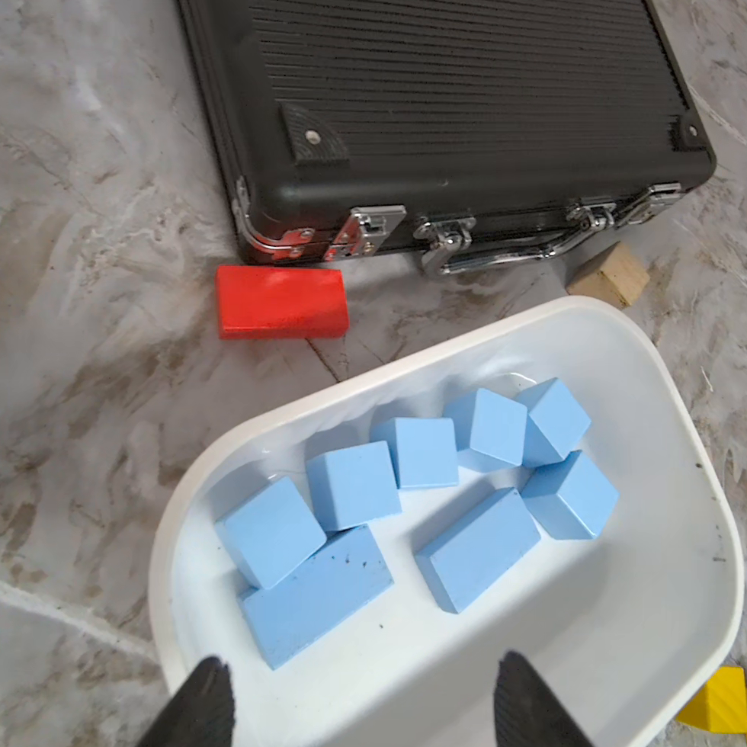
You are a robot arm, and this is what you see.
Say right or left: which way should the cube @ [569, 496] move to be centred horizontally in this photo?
left
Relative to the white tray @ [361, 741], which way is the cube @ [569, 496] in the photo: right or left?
right
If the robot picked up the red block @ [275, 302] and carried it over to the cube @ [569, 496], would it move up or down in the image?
down
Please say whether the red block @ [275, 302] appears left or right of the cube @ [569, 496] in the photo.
left
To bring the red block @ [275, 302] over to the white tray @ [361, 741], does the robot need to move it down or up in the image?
down
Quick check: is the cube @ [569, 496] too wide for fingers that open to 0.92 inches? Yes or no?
yes
